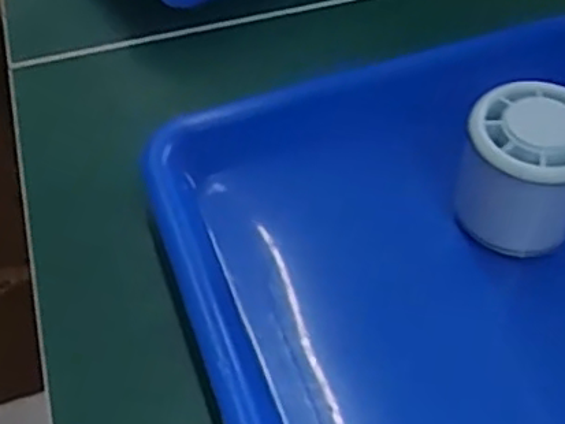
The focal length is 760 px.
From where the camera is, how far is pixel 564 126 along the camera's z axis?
1.027 ft

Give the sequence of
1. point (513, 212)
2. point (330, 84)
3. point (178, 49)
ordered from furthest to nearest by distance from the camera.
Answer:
point (178, 49), point (330, 84), point (513, 212)

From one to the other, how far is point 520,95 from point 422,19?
7.40 inches

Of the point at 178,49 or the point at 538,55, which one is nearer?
the point at 538,55

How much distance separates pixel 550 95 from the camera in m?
0.32

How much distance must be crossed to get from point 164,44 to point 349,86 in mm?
131

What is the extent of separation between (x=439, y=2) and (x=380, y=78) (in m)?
0.15

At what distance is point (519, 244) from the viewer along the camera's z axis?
333 mm

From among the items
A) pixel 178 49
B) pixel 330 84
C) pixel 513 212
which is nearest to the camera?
pixel 513 212

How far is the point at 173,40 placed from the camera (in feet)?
1.48

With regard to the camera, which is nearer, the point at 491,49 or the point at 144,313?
the point at 144,313

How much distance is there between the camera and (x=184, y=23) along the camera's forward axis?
18.27 inches

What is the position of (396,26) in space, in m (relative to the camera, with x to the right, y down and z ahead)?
(0.074, -0.120, 0.493)

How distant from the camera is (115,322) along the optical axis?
332 mm

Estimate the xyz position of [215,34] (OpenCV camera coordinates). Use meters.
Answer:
(-0.041, -0.107, 0.464)

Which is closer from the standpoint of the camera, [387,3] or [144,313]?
[144,313]

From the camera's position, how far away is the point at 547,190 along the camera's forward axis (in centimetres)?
30.4

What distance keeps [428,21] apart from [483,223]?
211mm

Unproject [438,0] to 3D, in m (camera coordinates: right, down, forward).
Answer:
(0.102, -0.139, 0.496)

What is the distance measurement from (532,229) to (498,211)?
1.8cm

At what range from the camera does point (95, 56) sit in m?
0.45

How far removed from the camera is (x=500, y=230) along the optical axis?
0.33 metres

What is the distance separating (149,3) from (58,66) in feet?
0.21
